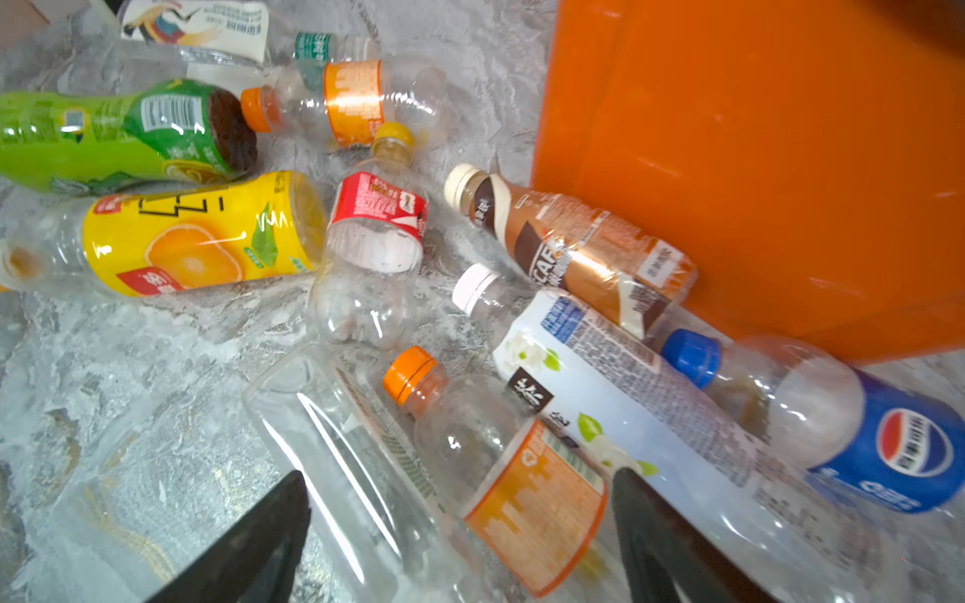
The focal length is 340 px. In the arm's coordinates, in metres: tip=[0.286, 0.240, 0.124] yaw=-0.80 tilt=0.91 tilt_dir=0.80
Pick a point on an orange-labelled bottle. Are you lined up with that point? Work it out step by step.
Orange-labelled bottle: pixel (532, 507)
Spot straight below the gripper: (458, 479)
Offset right in the picture: about 0.030 m
Offset up in the picture: about -0.009 m
Picture right, in the arm's axes = (cos(yaw), sin(yaw)) = (cos(-0.80), sin(-0.80)) = (0.697, -0.717)
Picture up, in the arm's axes = (-sin(yaw), cos(yaw)) = (0.717, 0.697)
Move = offset right * picture right + offset up * picture up = 0.030 * (0.697, -0.717) + (-0.009) * (0.717, 0.697) = (0.014, -0.028) m
New position = tip + move = (0.286, 0.240) + (0.014, -0.028) = (0.300, 0.212) m
Length of the move = sqrt(0.014^2 + (-0.028)^2) = 0.031 m
Lined up (within 0.02 m)? 0.031 >= 0.02, so no
